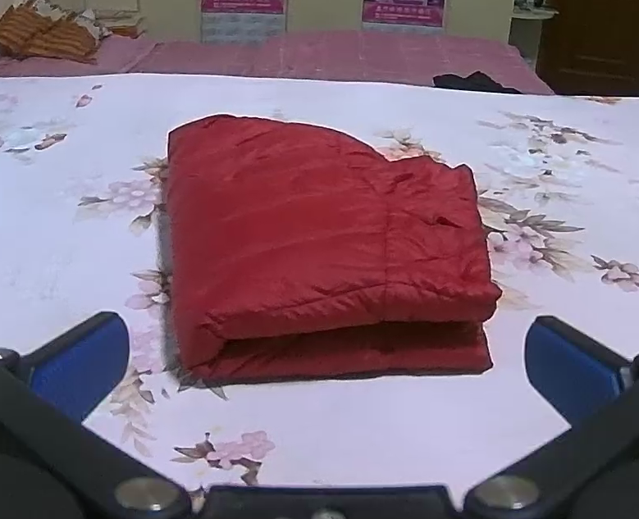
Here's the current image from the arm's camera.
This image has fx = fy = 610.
what depth is the point at <394, 252> at
Answer:
408mm.
In this image, which is closer: the point at <440, 302> or the point at <620, 51>?
Answer:
The point at <440, 302>.
Tell me the distance from the viewpoint to the point at <551, 434>.
Answer:
359mm.
Where along the depth axis is the point at <197, 58>, counting from the camera?
Answer:
2025mm.
